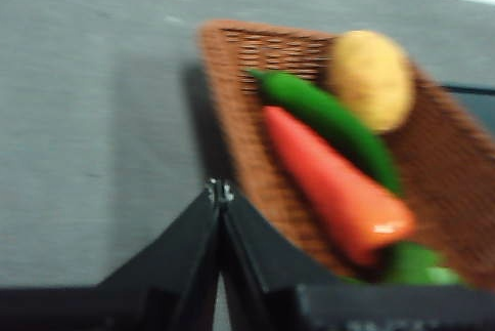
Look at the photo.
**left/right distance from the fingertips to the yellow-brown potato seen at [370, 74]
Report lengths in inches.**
5 in to the right

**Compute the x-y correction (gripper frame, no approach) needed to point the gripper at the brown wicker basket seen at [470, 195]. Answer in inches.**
7 in to the right, then 4 in down

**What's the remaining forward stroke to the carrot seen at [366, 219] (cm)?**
approx. 10 cm

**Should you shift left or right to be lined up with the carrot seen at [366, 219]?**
right

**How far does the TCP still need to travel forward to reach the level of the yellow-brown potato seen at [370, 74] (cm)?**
approx. 23 cm

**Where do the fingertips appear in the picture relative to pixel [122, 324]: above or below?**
above

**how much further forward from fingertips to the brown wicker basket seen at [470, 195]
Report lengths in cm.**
approx. 15 cm

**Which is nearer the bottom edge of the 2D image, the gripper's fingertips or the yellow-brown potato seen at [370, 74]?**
the gripper's fingertips

